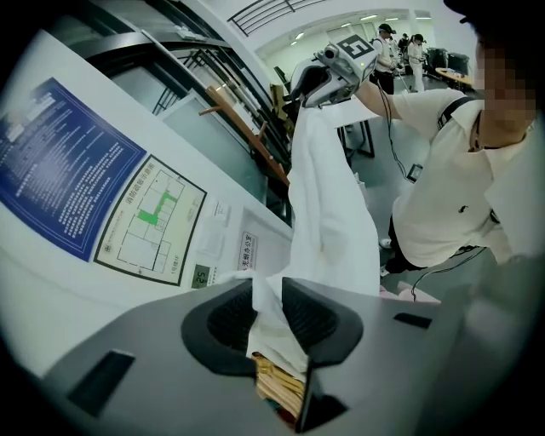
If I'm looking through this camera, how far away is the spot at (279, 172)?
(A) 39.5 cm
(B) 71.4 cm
(B)
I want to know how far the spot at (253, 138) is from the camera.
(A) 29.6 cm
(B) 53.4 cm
(B)
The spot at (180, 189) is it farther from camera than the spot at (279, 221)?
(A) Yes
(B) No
(B)
